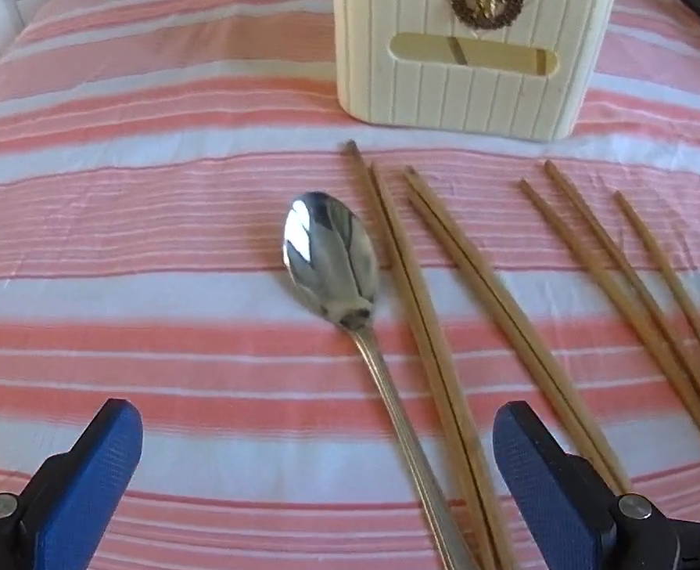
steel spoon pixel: [358, 320]
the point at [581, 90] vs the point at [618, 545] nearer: point at [618, 545]
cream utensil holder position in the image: [475, 21]
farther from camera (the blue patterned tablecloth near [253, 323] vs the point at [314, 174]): not in frame
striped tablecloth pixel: [131, 193]
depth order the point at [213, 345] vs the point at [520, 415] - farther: point at [213, 345]
